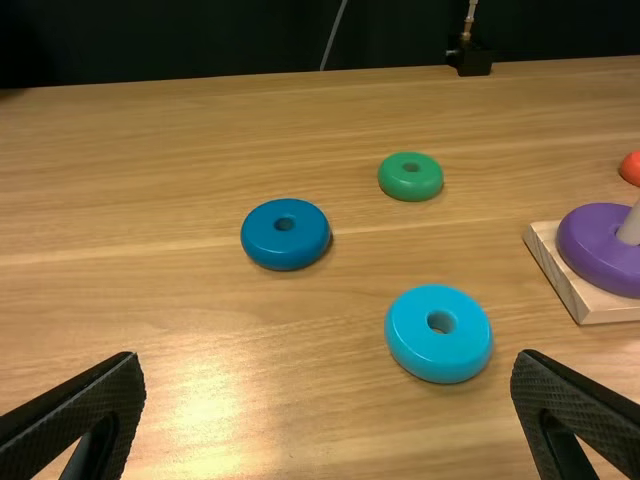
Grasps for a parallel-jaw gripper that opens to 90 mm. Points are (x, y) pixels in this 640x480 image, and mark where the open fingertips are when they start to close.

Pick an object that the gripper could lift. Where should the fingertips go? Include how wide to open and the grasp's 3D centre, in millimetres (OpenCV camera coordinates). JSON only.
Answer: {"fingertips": [[370, 315], [506, 366]], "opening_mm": 83, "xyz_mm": [67, 61, 235]}

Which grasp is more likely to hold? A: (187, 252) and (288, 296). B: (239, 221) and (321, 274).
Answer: B

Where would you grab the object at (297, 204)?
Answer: [[228, 245], [343, 233]]

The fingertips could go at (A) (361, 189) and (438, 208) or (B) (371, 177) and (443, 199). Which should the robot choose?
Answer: B

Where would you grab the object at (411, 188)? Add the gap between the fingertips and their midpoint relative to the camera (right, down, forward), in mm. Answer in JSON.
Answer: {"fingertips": [[366, 176], [453, 187]], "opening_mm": 79, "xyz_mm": [78, -51, 356]}

